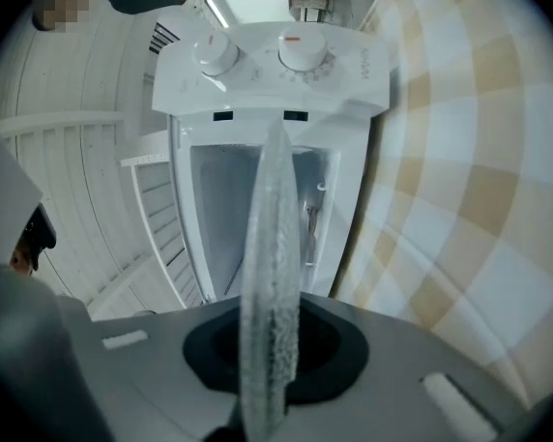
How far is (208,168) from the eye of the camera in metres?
0.200

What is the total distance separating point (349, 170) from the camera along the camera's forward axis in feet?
0.477

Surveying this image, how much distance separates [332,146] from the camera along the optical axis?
0.449ft

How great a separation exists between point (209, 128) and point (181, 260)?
165.8cm

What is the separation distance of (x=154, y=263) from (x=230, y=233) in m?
2.554

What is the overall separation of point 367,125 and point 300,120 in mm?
72

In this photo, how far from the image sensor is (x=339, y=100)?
10.2 cm

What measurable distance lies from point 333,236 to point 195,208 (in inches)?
7.43

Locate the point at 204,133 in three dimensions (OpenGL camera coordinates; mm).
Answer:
(-85, 101, -147)

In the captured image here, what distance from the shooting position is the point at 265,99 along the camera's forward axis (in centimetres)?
11.5

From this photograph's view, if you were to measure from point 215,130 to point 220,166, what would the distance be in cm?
9.4

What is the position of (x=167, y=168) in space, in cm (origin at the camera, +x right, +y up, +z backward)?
(-96.9, 46.0, -109.4)

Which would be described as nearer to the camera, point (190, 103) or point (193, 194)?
point (190, 103)

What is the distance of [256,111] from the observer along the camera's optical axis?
13.1 cm

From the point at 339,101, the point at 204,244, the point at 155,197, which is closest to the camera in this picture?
the point at 339,101

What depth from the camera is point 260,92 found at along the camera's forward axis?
106 mm

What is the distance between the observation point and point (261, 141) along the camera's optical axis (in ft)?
0.476

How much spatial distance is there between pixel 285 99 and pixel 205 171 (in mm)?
144

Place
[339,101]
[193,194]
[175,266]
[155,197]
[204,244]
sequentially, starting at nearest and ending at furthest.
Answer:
[339,101]
[193,194]
[204,244]
[155,197]
[175,266]

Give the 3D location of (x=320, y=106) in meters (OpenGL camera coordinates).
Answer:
(0.041, 0.110, -0.115)

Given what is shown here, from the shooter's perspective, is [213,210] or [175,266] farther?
[175,266]

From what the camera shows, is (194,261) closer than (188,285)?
Yes

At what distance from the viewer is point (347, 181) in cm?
15.1
